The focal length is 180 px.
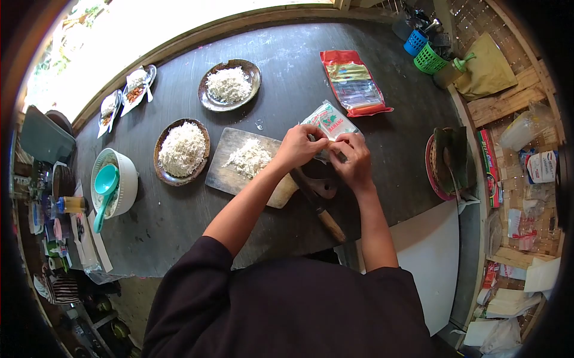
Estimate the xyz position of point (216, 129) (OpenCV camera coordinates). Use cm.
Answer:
(-19.7, -15.2, 45.1)

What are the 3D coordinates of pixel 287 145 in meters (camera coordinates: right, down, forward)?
(-0.005, -0.079, 0.351)

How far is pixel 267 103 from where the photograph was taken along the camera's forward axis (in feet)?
1.51

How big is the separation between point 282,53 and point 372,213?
1.755 ft

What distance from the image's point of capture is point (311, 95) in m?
0.47

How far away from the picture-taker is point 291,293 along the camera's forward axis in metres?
0.27

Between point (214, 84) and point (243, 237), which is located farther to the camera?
point (214, 84)

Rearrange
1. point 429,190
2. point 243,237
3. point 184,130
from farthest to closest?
point 429,190 → point 184,130 → point 243,237

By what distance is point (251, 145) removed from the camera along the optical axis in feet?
1.42

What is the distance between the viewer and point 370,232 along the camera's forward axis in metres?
0.37

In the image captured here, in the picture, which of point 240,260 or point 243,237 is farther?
point 240,260

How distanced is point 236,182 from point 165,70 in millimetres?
544

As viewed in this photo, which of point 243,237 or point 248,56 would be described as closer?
point 243,237

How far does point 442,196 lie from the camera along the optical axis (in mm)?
440

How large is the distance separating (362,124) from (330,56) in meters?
0.24

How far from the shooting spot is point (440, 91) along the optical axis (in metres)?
0.48

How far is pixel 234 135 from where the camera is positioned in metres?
0.44

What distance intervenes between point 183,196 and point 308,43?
62.0cm

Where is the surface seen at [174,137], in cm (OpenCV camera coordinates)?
(-30.9, -13.1, 41.2)

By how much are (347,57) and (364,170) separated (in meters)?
0.38

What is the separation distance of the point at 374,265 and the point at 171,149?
0.57 metres

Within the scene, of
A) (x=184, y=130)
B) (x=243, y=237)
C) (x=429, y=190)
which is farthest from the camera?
(x=429, y=190)

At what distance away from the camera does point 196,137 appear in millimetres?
416
